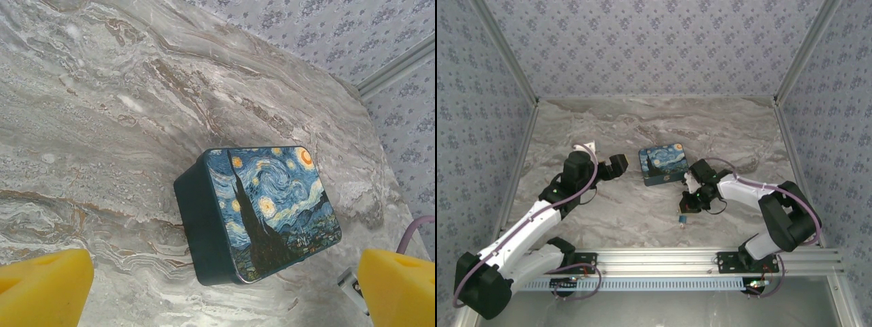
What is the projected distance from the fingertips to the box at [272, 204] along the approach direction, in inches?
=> 6.4 inches
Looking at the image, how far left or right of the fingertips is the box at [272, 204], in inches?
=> 2.1 inches to the right
